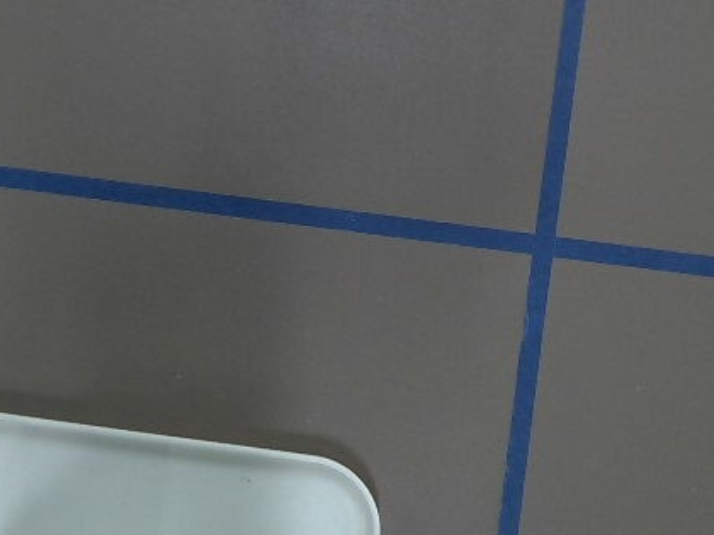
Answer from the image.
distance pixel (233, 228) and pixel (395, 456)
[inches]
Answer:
5.3 inches.
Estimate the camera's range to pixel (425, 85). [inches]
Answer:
15.1 inches.
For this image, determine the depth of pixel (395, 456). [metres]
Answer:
0.374 metres.
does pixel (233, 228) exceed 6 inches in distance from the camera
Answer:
Yes.
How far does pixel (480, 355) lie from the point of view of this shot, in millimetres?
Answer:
379 millimetres.
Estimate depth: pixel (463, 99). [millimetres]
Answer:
384 millimetres.
